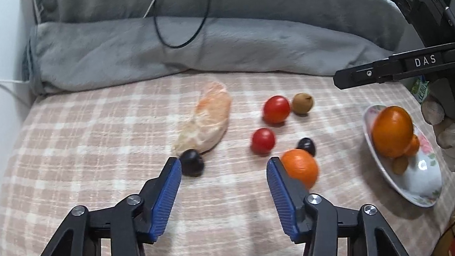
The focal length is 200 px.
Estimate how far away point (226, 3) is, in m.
0.27
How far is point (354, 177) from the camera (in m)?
0.18
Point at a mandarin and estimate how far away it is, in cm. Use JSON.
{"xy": [302, 167], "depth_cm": 15.2}
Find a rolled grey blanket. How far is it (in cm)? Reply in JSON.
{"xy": [196, 48], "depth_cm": 25.1}
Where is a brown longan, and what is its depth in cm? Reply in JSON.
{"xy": [302, 102], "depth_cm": 23.1}
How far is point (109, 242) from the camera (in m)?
0.11
